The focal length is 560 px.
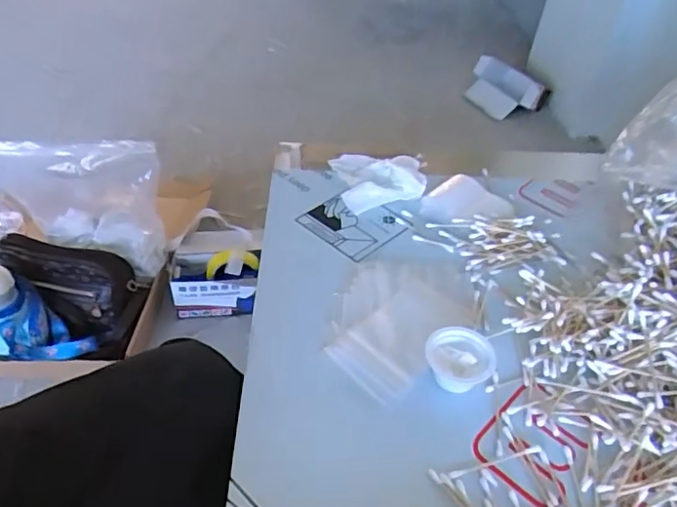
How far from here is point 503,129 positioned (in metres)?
1.724

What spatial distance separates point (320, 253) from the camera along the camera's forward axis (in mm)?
567

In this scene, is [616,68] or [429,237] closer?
[429,237]

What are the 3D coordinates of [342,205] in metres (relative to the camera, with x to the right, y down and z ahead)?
(0.005, -0.053, 0.610)

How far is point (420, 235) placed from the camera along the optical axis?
23.16 inches

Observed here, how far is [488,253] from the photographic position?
56.0 cm

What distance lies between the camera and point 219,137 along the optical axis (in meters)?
1.483

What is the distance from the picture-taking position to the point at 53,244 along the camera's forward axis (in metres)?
1.009

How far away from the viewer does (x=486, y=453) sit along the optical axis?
41.0 cm

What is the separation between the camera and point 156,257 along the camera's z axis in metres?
1.050

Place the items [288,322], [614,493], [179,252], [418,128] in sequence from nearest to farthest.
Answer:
[614,493] → [288,322] → [179,252] → [418,128]

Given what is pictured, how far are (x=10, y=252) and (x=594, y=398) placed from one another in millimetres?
934

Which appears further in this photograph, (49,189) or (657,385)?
(49,189)

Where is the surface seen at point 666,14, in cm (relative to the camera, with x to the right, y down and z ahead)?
(82.0, -59.8, 138.7)

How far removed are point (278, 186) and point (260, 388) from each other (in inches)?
10.67

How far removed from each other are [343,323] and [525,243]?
8.34 inches

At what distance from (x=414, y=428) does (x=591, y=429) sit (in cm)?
13.4

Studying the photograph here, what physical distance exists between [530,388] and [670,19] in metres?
1.352

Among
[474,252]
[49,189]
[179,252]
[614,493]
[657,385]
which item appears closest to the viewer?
[614,493]

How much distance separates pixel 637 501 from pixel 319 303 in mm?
287

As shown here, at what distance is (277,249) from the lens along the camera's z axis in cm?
57.6

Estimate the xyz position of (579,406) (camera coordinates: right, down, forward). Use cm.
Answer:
(19.0, 12.0, 43.8)

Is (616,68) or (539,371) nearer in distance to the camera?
(539,371)
